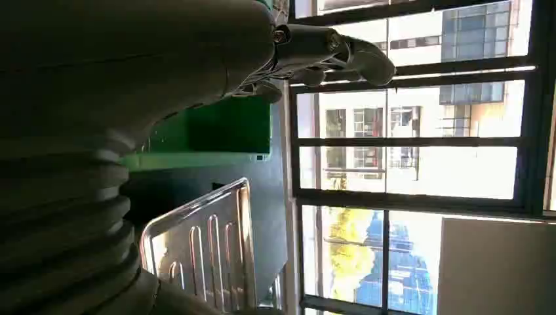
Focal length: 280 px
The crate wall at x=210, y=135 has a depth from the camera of 53.5 cm.
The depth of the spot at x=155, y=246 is 31.6 cm.
